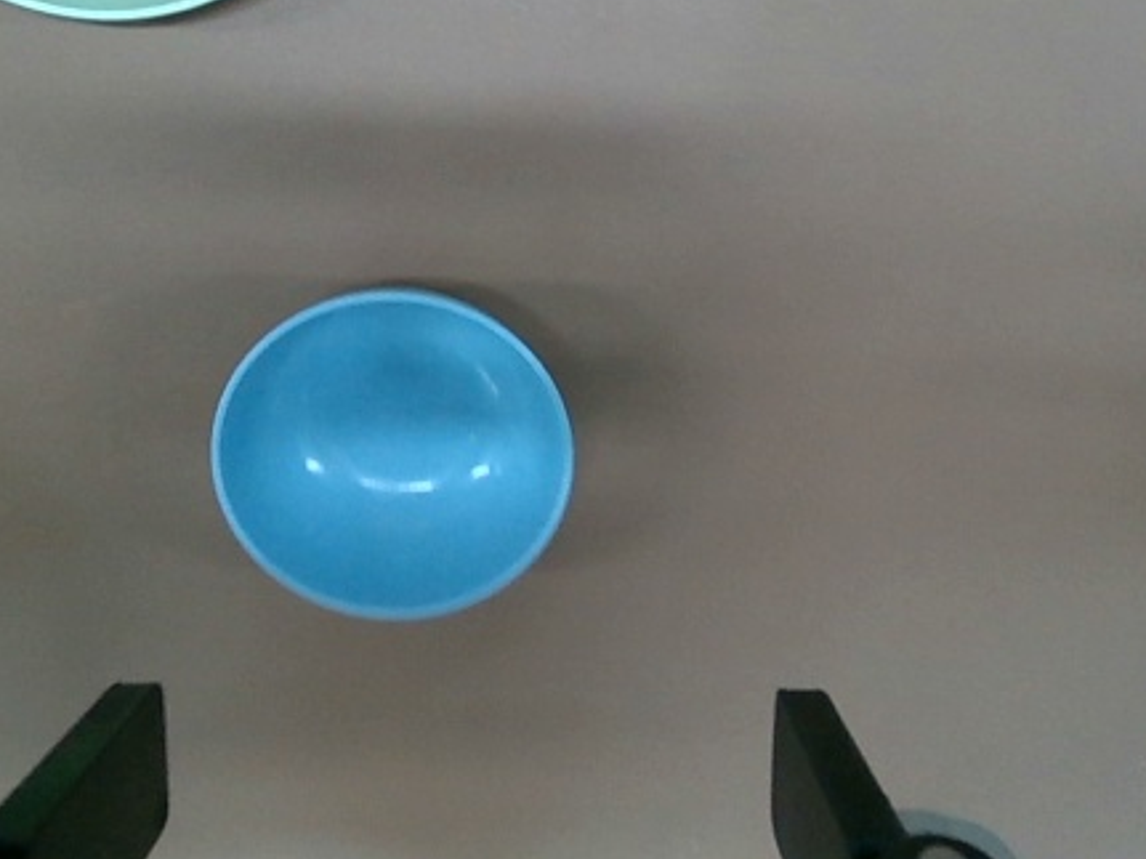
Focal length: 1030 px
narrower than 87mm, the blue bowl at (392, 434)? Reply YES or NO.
NO.

